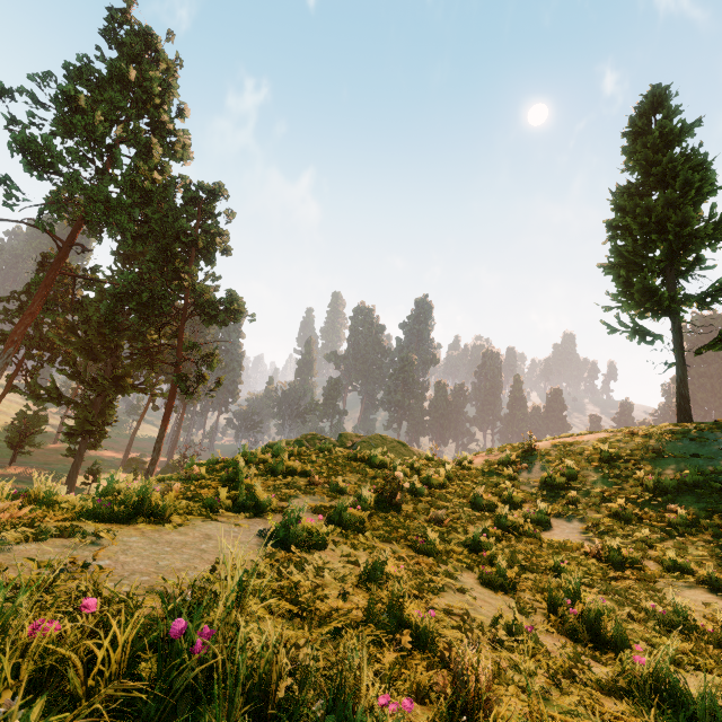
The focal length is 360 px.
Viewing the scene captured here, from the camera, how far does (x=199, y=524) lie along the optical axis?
4.48 metres

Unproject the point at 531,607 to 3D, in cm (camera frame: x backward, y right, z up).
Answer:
(-400, 189, -273)

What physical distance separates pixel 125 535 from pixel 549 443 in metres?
14.8

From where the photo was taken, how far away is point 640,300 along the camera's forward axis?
632 inches

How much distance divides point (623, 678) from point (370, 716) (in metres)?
2.31

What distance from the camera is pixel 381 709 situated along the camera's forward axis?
143cm

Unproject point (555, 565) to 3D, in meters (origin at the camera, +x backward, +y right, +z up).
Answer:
(-5.61, 3.02, -3.18)

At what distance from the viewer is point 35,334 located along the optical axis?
39156mm

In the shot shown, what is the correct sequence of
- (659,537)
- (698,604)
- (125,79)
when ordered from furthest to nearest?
(125,79) → (659,537) → (698,604)

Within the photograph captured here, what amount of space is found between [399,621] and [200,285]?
31.2 meters

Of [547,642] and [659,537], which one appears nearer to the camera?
[547,642]

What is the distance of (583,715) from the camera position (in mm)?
1965

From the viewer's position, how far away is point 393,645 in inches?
84.4

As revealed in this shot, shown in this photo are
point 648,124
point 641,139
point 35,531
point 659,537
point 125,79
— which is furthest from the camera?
point 125,79

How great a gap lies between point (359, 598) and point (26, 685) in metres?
2.58

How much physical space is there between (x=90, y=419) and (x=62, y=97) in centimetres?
2568

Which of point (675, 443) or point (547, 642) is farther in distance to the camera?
point (675, 443)

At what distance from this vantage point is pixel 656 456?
10.7m

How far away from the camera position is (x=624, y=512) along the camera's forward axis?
8.47 metres

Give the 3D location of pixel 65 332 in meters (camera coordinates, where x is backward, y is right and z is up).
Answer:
(-40.78, -33.33, 3.25)

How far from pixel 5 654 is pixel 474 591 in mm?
4327

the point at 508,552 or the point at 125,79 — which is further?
the point at 125,79

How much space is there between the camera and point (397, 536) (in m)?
5.54
